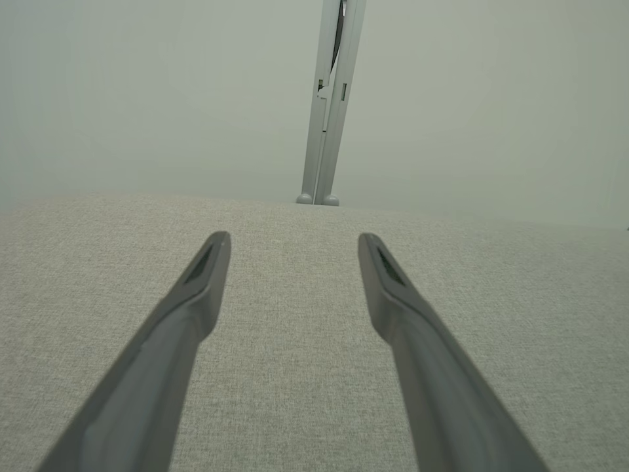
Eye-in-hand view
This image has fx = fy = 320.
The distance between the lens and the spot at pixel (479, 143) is 78.0 centimetres.
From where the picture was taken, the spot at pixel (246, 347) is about 23.1 centimetres away.
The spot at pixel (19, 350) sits 19.8 centimetres from the camera.
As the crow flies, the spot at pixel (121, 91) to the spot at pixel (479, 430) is 77.3 centimetres.
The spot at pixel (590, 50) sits 69.9 centimetres from the camera.
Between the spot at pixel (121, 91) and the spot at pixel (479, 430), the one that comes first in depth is the spot at pixel (479, 430).
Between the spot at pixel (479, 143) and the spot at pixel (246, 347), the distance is 76.4 centimetres.
